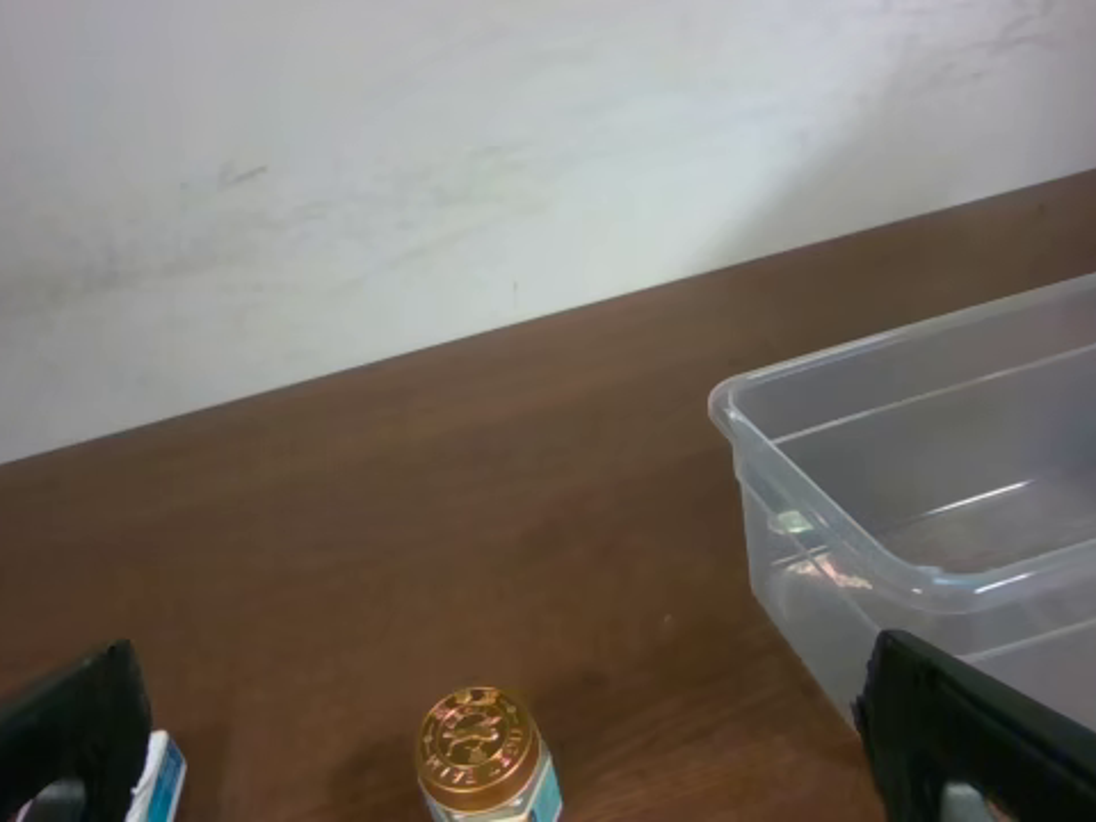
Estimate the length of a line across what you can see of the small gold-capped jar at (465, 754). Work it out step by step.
Physical span: about 4.1 cm
Edges: (416, 754), (549, 754)
Span in the image = 549 - 416 = 133 px
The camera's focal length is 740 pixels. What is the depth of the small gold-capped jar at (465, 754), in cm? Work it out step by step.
Depth = focal length * physical span / span in the image = 740 * 4.1 / 133 = 22.8 cm
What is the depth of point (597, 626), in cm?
32.8
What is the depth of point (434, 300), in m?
0.61
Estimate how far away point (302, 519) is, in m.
0.44
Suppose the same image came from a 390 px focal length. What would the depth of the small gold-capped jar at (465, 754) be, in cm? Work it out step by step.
Depth = focal length * physical span / span in the image = 390 * 4.1 / 133 = 12.0 cm
